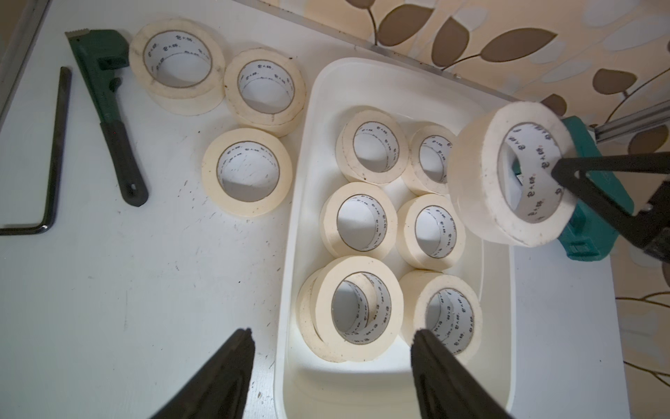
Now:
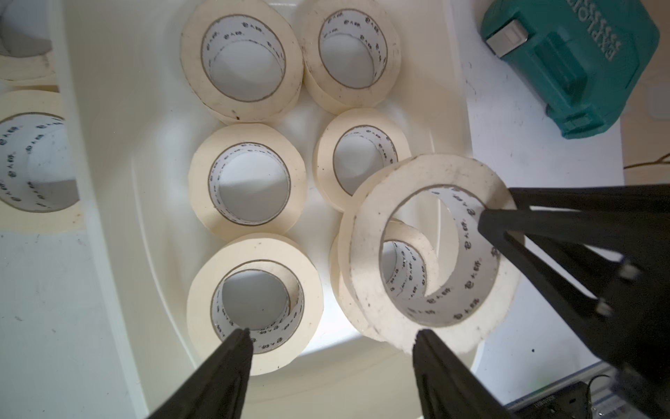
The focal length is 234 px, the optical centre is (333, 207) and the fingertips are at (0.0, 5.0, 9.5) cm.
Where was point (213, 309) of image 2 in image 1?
[332, 302]
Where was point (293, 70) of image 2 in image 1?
[402, 160]
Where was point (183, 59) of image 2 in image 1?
[343, 137]
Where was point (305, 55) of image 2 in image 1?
[410, 154]
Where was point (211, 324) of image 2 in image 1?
[330, 310]
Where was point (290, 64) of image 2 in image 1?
[401, 156]
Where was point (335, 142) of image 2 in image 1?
[418, 212]
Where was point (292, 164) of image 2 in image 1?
[390, 217]
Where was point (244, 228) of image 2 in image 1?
[352, 250]
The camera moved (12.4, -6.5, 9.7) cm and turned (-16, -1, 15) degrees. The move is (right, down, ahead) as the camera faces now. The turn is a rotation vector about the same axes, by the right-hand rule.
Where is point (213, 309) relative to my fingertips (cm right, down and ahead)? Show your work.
Same point in image 1: (332, 302)
Lens distortion: small
With the camera's turn undone = (332, 302) rotated by (16, 1, -15) degrees = (351, 229)
Parallax in x = 351 - 213 = 138 px
Pixels from centre = 351 - 333 = 18 px
Depth = (focal length * move right - pixels from centre * move ahead) / parallax = (234 * 12.4 - 18 * 9.7) / 138 = (2901.6 - 174.6) / 138 = 2727 / 138 = 19.8 cm
Right of the camera: about -10.2 cm
Down from the camera: about 8.0 cm
From the fingertips = (right, down, depth) - fingertips = (-10.2, 8.0, 19.8) - (0.0, 5.0, 9.5) = (-10.2, 3.0, 10.3) cm
Is that point where the fingertips would close? no
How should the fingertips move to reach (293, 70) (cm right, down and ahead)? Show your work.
Same point in image 1: (402, 160)
Lens distortion: small
With the camera's turn undone = (402, 160) rotated by (16, 1, -15) degrees = (389, 66)
Parallax in x = 389 - 293 = 96 px
Pixels from centre = 389 - 333 = 56 px
Depth = (focal length * move right - pixels from centre * move ahead) / parallax = (234 * 12.4 - 56 * 9.7) / 96 = (2901.6 - 543.2) / 96 = 2358.4 / 96 = 24.6 cm
Right of the camera: about -4.2 cm
Down from the camera: about -13.6 cm
From the fingertips = (right, down, depth) - fingertips = (-4.2, -13.6, 24.6) - (0.0, 5.0, 9.5) = (-4.2, -18.6, 15.1) cm
Is that point where the fingertips would close? no
